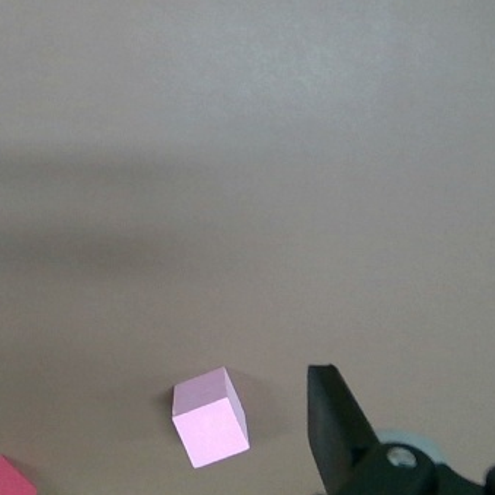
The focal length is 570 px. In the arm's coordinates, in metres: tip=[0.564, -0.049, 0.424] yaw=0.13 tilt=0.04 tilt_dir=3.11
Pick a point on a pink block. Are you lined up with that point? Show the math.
Pink block: pixel (210, 425)
Spot straight below the gripper: (183, 178)
Offset right in the picture ~ 0.026 m
Offset up in the picture ~ -0.237 m
Picture right, in the arm's axes = (cos(yaw), sin(yaw)) = (cos(0.13), sin(0.13)) = (0.992, 0.130)
Picture up, in the arm's axes = (-sin(yaw), cos(yaw)) = (-0.130, 0.992)
Move = offset right * picture right + offset up * picture up = 0.026 * (0.992, 0.130) + (-0.237) * (-0.130, 0.992) = (0.057, -0.232) m
New position = tip + move = (0.564, -0.049) + (0.057, -0.232) = (0.621, -0.281) m
Distance to move = sqrt(0.057**2 + (-0.232)**2) = 0.239 m
Lined up (within 0.02 m)? 0.239 >= 0.02, so no
